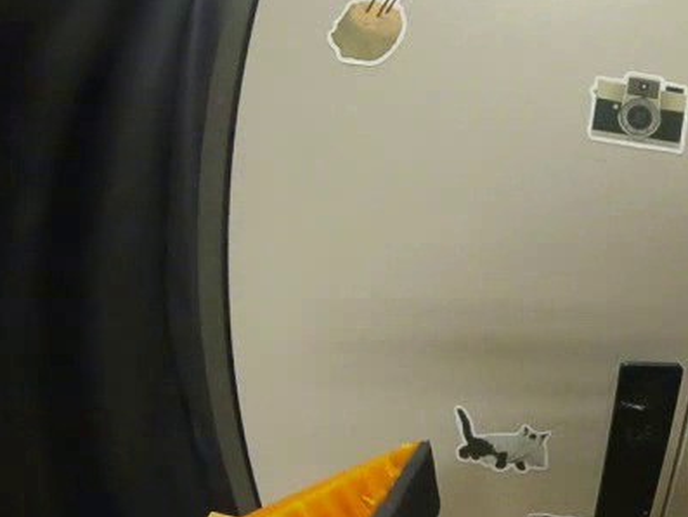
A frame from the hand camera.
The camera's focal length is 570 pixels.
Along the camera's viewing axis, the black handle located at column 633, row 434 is 30.2 cm out.
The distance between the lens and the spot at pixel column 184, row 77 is 78.1 cm.
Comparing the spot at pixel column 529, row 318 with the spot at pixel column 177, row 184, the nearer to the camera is the spot at pixel column 529, row 318.
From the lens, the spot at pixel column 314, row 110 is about 30.2 cm away.
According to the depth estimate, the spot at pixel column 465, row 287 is 30.5 cm from the camera.
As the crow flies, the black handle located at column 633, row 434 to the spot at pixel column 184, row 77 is 77.1 cm.
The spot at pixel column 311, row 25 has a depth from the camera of 29.3 cm.
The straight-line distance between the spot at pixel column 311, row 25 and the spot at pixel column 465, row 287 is 19.0 cm.
